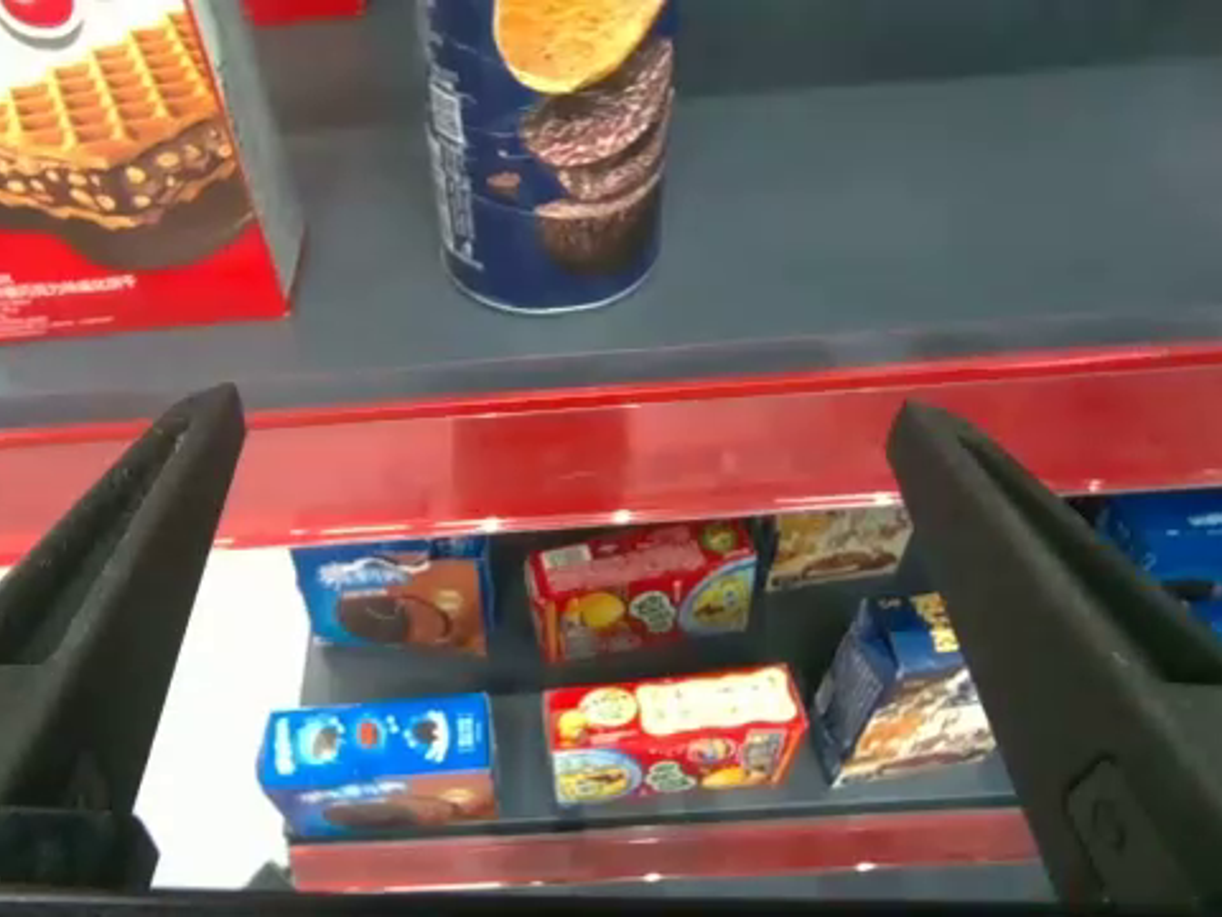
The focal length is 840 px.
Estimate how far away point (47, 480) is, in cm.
22.5
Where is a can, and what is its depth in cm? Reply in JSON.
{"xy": [546, 67], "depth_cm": 18.3}
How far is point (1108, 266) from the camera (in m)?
0.226
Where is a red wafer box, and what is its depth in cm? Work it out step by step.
Position in the image: (655, 737)
Edge pixels: (551, 749), (804, 721)
Span in pixels = sqrt((804 - 551)**2 + (749 - 721)**2) = 255 px
Actual span ~ 14.4 cm
Depth = focal length * actual span / span in pixels = 840 * 14.4 / 255 = 47.4 cm
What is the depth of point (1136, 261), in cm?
22.7
